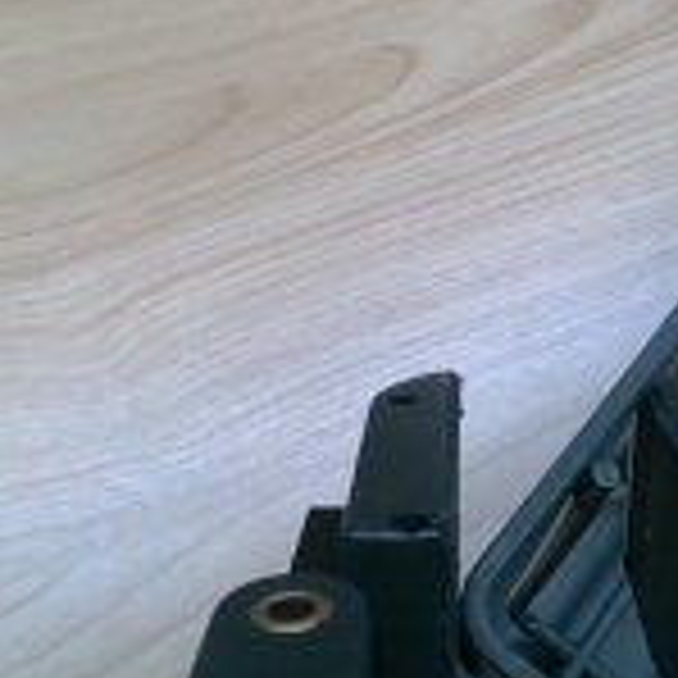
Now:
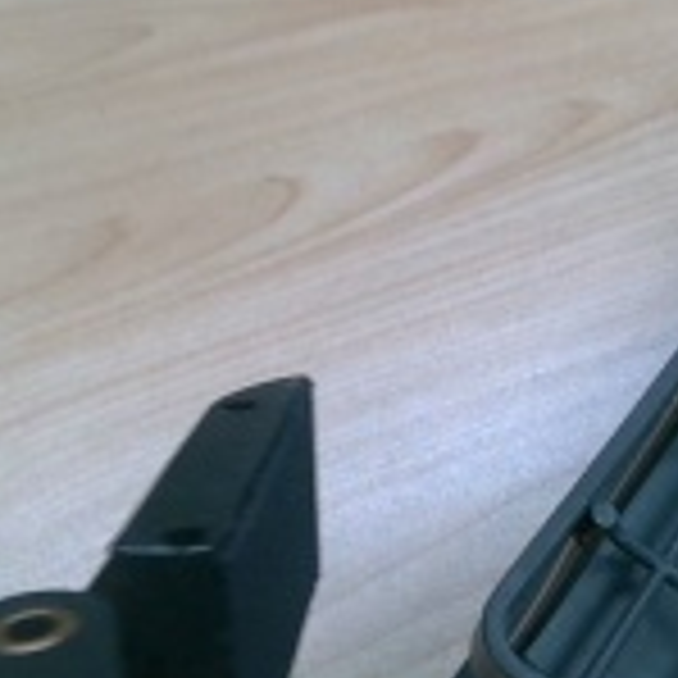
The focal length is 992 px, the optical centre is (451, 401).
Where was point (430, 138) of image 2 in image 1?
[547, 5]
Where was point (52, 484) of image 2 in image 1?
[186, 353]
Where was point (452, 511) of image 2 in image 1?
[585, 385]
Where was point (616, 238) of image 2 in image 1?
out of view
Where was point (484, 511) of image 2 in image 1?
hidden
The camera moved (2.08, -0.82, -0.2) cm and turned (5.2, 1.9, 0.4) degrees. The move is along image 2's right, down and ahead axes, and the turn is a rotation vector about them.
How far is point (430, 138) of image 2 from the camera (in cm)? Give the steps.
Same point in image 1: (547, 5)
Lens distortion: small
Corrected for the turn = (547, 5) rotated by (-5.2, -1.9, -0.4) degrees = (509, 106)
Shift in x = 509 - 430 = 79 px
Pixels from centre = 509 - 451 = 58 px
Depth = (focal length * move right - pixels from centre * move ahead) / shift = (992 * 2.08 - 58 * (-0.2)) / 79 = (2063.36 - (-11.6)) / 79 = 2074.96 / 79 = 26.3 cm
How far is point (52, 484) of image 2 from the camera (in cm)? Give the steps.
Same point in image 1: (186, 353)
Lens distortion: small
Corrected for the turn = (186, 353) rotated by (-5.2, -1.9, -0.4) degrees = (150, 445)
Shift in x = 150 - 52 = 98 px
Pixels from centre = 150 - 451 = -301 px
Depth = (focal length * move right - pixels from centre * move ahead) / shift = (992 * 2.08 - (-301) * (-0.2)) / 98 = (2063.36 - 60.2) / 98 = 2003.16 / 98 = 20.4 cm
